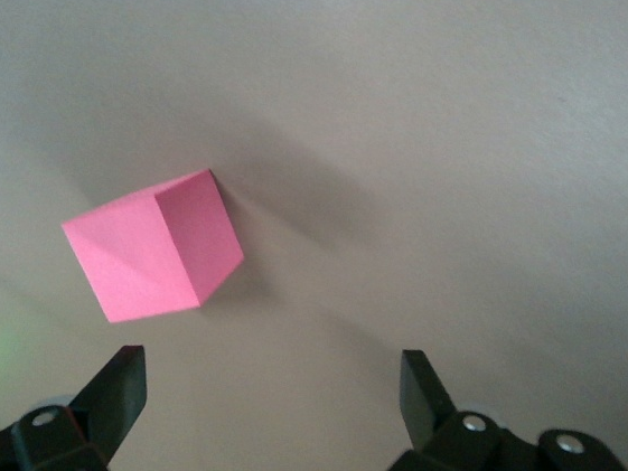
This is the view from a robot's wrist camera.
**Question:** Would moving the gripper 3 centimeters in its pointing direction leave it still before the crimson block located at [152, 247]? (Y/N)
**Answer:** Y

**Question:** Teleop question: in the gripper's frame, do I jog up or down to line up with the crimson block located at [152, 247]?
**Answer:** up

